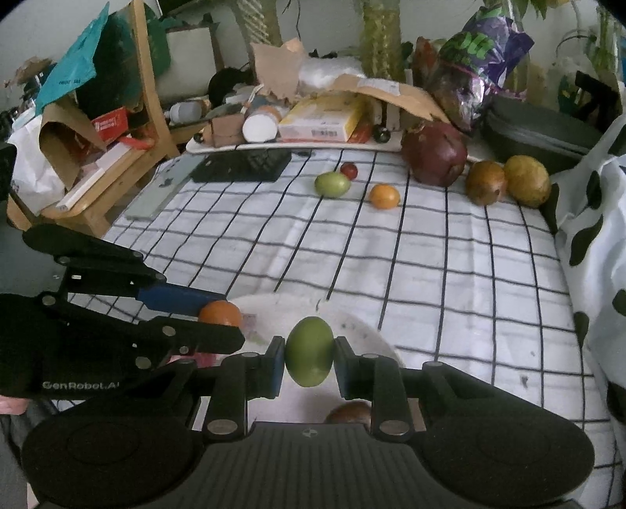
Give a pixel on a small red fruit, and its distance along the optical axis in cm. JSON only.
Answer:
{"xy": [348, 170], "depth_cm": 32.9}

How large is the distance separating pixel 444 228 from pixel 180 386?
0.870 ft

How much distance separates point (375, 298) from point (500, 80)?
362 millimetres

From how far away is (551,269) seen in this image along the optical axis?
0.208 meters

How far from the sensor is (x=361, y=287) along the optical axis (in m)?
0.240

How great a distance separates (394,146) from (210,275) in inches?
11.34

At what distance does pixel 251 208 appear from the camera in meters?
0.333

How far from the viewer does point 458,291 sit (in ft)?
0.716

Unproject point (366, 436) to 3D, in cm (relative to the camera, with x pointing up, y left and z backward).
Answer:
(-3.3, -1.2, -5.2)

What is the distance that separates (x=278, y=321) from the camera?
0.698 ft

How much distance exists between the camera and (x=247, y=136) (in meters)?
0.405

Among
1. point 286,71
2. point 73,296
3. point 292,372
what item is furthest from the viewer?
point 286,71

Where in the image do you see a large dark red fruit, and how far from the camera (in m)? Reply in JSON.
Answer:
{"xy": [434, 159], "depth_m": 0.269}

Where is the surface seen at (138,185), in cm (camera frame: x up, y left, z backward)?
(26.9, 52.7, -76.6)

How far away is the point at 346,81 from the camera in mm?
346

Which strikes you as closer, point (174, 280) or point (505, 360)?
point (505, 360)

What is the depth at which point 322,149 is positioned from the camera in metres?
0.386

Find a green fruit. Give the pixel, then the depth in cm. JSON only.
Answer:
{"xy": [308, 351], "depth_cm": 13.6}

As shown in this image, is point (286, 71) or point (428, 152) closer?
point (428, 152)

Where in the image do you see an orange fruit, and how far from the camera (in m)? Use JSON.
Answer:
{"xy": [385, 196], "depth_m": 0.281}

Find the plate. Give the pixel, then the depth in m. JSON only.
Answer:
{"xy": [364, 329], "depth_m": 0.184}

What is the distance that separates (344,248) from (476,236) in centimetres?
13.1

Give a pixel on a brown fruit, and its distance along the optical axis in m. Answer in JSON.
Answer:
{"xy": [348, 413], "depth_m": 0.155}
